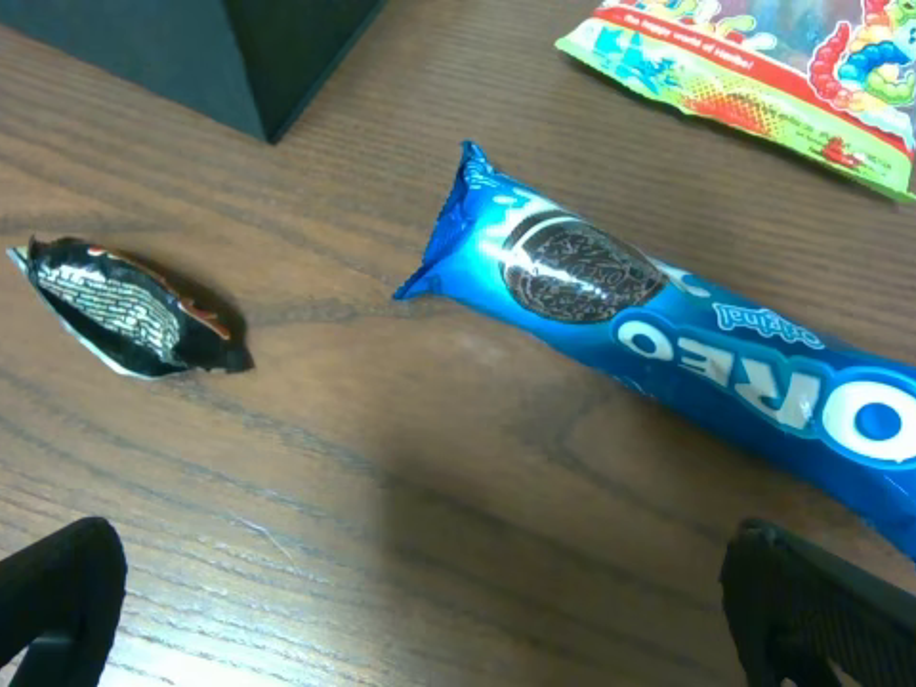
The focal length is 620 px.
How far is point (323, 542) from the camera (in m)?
0.192
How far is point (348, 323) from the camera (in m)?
0.219
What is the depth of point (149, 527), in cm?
19.3
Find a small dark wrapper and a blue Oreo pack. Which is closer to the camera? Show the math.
Small dark wrapper: pixel (134, 321), depth: about 19.1 cm
Blue Oreo pack: pixel (911, 439), depth: about 16.2 cm
Compare the depths: 16.2 < 19.1
Closer to the camera: blue Oreo pack
